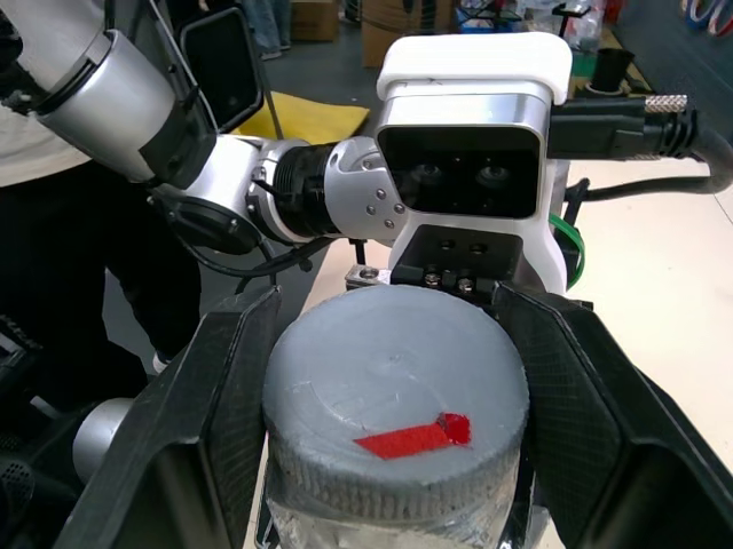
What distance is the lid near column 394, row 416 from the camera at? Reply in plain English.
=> Maybe 7.1 centimeters.
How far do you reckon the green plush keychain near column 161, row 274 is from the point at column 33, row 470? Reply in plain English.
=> This photo doesn't show any green plush keychain.
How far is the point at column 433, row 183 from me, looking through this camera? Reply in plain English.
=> It's roughly 13.6 centimeters from the lens.
